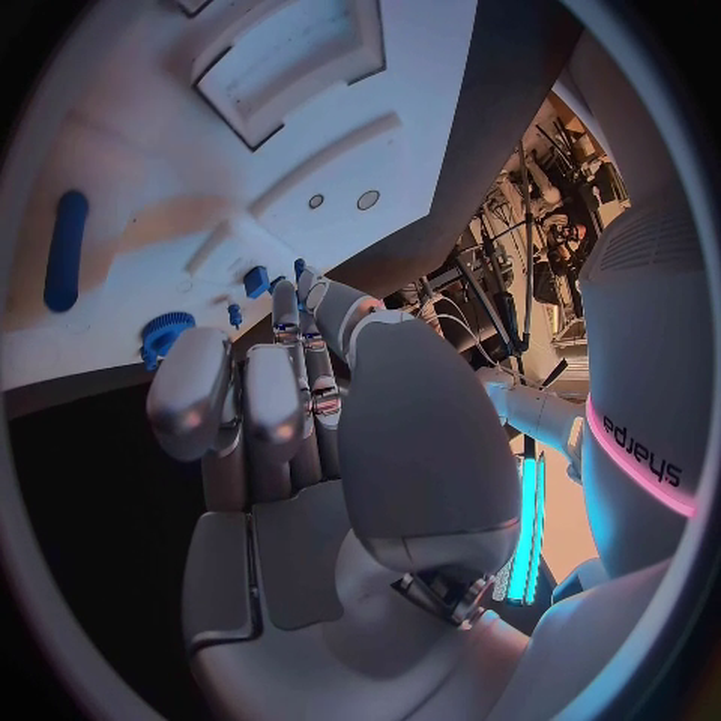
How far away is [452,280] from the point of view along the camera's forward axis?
1.35 m

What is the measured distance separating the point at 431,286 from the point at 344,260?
1200mm

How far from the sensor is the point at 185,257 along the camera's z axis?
0.370 feet

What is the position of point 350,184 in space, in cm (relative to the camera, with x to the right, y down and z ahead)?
(-0.3, -10.8, 13.3)

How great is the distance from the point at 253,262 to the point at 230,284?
32 millimetres

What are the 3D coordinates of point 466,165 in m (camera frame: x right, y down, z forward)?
(0.125, -0.174, 0.167)

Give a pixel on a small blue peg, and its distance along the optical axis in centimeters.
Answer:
(257, 280), 16.7 centimeters

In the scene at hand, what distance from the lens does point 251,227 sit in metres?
0.13

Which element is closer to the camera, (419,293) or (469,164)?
(469,164)

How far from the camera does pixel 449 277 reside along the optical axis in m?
1.30

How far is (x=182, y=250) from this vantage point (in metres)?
0.11

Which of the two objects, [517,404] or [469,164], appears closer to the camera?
[469,164]

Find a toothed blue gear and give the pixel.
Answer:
(168, 337)

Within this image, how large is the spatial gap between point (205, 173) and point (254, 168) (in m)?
0.03

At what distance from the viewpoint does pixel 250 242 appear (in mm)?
139

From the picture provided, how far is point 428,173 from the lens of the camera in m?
0.16

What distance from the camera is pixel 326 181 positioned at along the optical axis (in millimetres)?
120

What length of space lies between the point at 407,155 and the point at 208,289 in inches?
7.85

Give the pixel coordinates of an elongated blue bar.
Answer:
[65, 248]

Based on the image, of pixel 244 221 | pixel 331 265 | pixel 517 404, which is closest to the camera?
pixel 244 221
